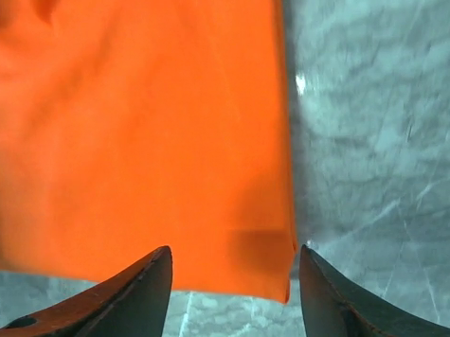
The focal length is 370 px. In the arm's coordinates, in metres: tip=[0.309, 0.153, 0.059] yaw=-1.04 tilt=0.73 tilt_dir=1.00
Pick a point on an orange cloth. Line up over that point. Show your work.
Orange cloth: at (114, 116)
Spot straight below the gripper: (263, 232)
Gap right in the picture ≈ -0.084 m
Gap up in the picture ≈ 0.054 m
Picture right, in the arm's axes = (cos(yaw), sin(yaw)) = (cos(-1.04), sin(-1.04)) = (0.506, -0.862)
Picture up, in the arm's axes = (-sin(yaw), cos(yaw)) = (0.862, 0.506)
Move = gap right × picture right + gap up × picture up = -0.084 × (0.506, -0.862) + 0.054 × (0.862, 0.506) = (0.004, 0.100) m
New position = tip + move = (0.309, 0.153) + (0.004, 0.100) = (0.313, 0.253) m
Length of the move = √(0.004² + 0.100²) = 0.100 m
Lined up already (within 0.02 m)? 0.100 ≥ 0.02, so no
